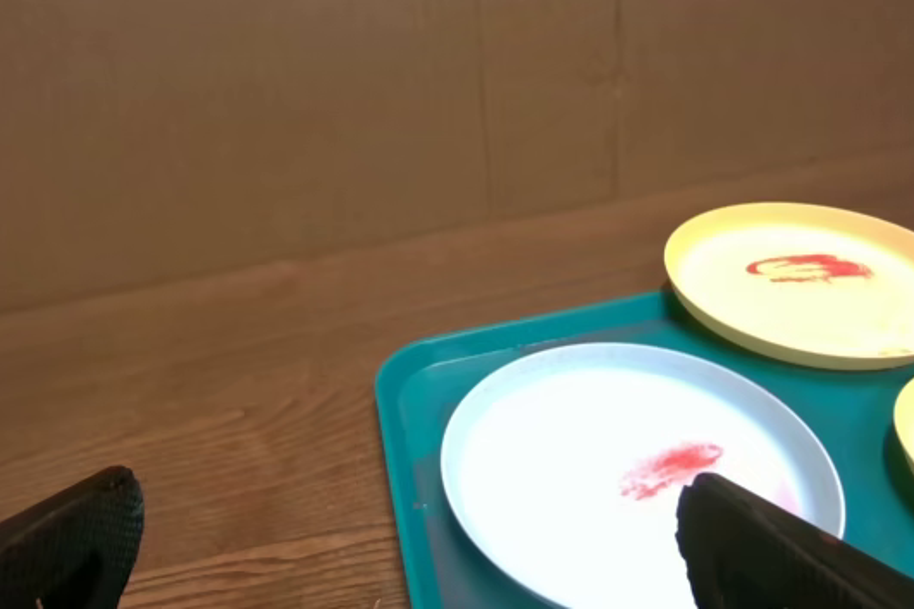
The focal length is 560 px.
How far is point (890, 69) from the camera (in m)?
0.617
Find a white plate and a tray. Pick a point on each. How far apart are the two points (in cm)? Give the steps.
White plate: pixel (591, 427), depth ~ 32.4 cm
Tray: pixel (901, 530), depth ~ 24.7 cm
Offset in the image plane ~ 11.8 cm
Depth offset = 32.4 - 24.7 = 7.7 cm
Distance = sqrt(offset in the image plane**2 + depth offset**2) = sqrt(11.8**2 + 7.7**2) = 14.1 cm
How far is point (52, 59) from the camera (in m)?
0.498
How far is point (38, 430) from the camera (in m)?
0.405
